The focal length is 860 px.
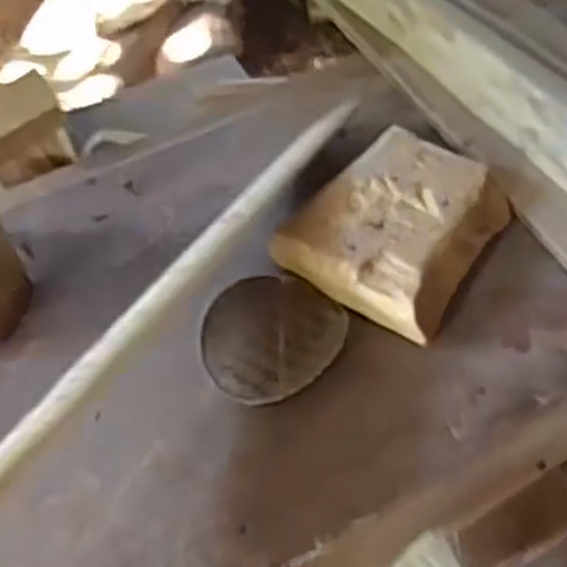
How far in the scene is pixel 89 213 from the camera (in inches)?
24.42

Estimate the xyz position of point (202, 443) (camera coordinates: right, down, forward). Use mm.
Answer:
(-44, 90, 490)

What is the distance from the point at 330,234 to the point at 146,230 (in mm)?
148

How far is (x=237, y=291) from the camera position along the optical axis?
55.8 cm

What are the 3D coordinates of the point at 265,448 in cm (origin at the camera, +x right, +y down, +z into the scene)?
(-0.9, 9.2, 48.5)

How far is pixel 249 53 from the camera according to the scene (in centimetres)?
194.7

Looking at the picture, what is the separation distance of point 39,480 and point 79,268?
15.9 cm

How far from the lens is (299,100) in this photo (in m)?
0.707

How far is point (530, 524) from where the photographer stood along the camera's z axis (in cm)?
54.5

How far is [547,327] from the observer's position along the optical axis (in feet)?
1.719

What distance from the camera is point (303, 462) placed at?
1.565 feet

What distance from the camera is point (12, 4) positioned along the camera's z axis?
214.8 cm

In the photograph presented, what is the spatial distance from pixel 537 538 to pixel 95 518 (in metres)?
0.273

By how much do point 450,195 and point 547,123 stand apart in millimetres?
92

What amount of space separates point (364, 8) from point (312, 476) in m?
0.416

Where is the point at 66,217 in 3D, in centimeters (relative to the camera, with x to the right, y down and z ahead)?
(-14.9, -4.6, 61.4)

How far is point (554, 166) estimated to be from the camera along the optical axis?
568 mm

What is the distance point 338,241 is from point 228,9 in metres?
1.333
